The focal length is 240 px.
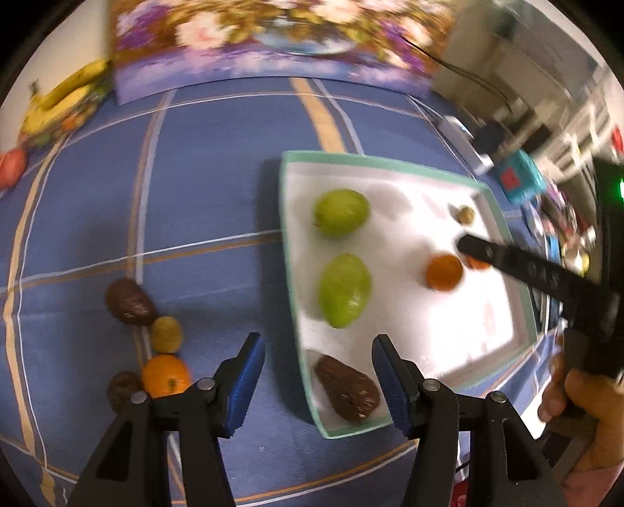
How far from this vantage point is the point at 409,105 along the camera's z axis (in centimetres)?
34.2

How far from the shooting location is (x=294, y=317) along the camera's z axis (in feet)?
0.490

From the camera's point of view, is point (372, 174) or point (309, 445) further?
point (372, 174)

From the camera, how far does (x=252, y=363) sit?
0.297 feet

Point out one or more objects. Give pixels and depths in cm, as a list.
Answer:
- yellow-green fruit (167, 334): 13.3 cm
- dark brown fruit (347, 390): 14.1 cm

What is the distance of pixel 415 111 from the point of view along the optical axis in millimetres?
338

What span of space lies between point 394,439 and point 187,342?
182mm

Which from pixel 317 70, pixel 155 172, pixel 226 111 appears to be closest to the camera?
pixel 155 172

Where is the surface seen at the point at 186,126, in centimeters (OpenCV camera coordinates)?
(-15.1, -17.2, 21.1)

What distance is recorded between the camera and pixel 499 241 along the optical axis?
0.839ft

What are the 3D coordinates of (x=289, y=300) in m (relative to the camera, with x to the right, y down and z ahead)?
(-0.019, 0.020, 0.180)

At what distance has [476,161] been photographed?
306mm

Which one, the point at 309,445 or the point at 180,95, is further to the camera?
the point at 180,95

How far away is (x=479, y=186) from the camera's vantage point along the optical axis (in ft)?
0.861

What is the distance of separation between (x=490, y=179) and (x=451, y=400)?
440 mm

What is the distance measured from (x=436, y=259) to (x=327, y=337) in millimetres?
120

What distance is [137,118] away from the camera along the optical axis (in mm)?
203

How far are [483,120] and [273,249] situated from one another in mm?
645
